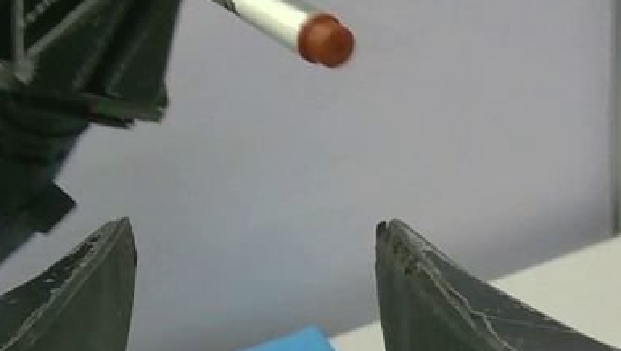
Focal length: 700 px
Input: depth from camera for point (240, 237)
Output: around 83.6 cm
Input: Which of point (208, 214) and point (522, 181) is at the front, depth-wise?
Output: point (208, 214)
Input: What's the depth to point (372, 219)?
Output: around 88.9 cm
Input: what is distance of point (449, 187) to the camera
Output: around 91.1 cm
Input: Give me the depth of point (605, 184).
Output: around 99.7 cm
Input: What is the depth value of point (314, 253)?
Output: around 88.0 cm
